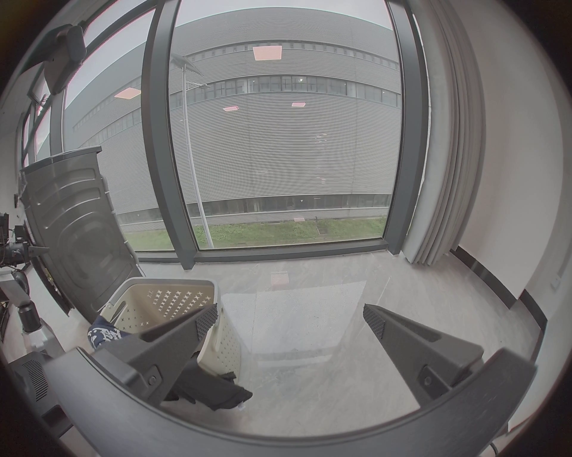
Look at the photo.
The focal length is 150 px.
The distance from the camera to the surface at (361, 271) comes out to 34.9 inches.
The surface at (351, 117) is at a depth of 28.9 inches.
The camera is separated from the surface at (155, 145) by 23.1 inches.
Looking through the camera, the surface at (213, 110) is about 26.2 inches away.
